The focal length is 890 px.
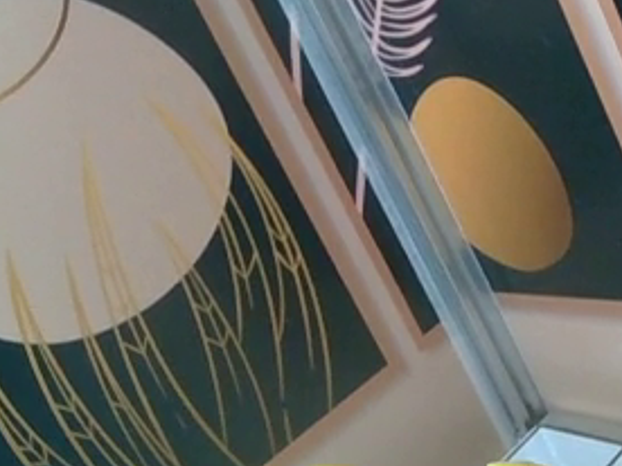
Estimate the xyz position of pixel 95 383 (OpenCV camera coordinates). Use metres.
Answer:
(-0.155, 0.109, 0.676)

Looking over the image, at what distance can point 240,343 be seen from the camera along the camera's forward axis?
729mm

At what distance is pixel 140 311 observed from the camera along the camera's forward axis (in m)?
0.692

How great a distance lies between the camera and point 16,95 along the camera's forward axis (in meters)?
0.651

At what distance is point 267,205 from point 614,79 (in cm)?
30.6

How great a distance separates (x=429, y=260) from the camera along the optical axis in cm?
79.9

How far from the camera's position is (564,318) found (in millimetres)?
739

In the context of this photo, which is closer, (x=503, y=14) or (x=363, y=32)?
(x=503, y=14)

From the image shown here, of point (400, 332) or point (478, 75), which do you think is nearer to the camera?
point (478, 75)

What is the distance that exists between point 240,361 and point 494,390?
256mm

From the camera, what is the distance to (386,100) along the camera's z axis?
0.761m

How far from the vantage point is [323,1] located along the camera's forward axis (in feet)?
2.435

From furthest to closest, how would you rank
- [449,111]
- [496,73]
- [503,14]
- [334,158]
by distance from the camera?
[334,158]
[449,111]
[496,73]
[503,14]

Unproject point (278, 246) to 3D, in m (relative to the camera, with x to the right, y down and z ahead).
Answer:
(-0.025, 0.010, 0.745)

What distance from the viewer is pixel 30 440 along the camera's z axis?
65.5cm

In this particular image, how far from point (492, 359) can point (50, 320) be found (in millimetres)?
392

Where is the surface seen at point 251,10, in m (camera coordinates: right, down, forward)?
(-0.048, -0.184, 0.735)

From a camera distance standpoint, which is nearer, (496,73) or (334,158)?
(496,73)

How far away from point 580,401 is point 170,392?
14.06 inches

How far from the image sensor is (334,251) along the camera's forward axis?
2.526 feet

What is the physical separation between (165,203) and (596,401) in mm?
403

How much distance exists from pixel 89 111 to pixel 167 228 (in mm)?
106

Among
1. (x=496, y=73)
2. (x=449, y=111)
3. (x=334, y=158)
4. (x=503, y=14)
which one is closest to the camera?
(x=503, y=14)
